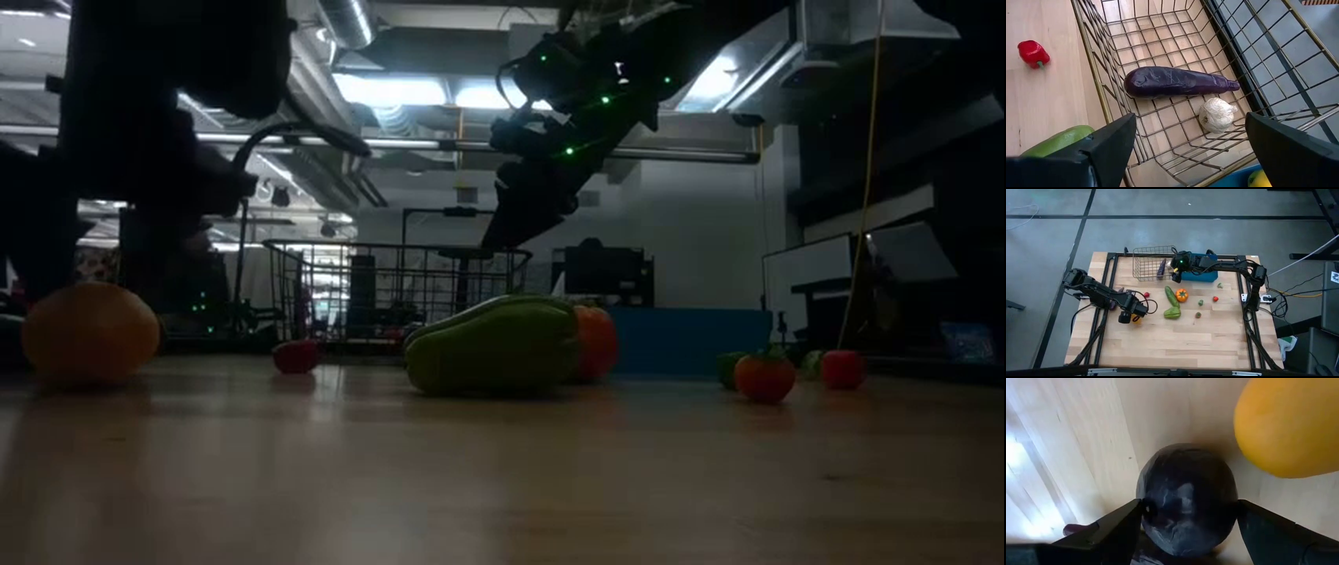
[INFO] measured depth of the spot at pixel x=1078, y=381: 12 centimeters
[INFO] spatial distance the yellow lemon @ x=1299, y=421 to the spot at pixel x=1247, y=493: 8 centimeters
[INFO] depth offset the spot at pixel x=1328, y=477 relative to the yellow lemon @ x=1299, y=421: 5 centimeters
